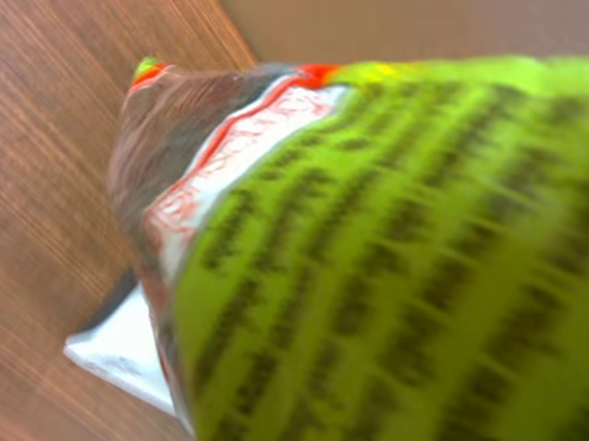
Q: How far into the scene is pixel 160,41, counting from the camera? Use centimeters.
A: 22.8 cm or so.
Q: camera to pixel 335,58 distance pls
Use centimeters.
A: Pixel 335,58 sits about 24.6 cm away.
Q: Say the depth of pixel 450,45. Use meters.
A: Approximately 0.203 m.
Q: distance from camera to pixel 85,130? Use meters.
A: That's 0.195 m.
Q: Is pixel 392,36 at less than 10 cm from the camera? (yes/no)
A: no
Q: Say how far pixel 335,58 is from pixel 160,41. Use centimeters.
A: That's roughly 10.5 cm.
